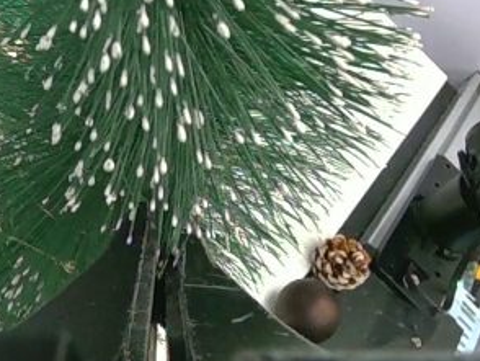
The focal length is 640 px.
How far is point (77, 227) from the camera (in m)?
0.147
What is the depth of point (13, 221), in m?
0.161
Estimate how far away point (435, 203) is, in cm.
58.2
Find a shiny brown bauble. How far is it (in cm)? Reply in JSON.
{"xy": [307, 306], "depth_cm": 45.9}
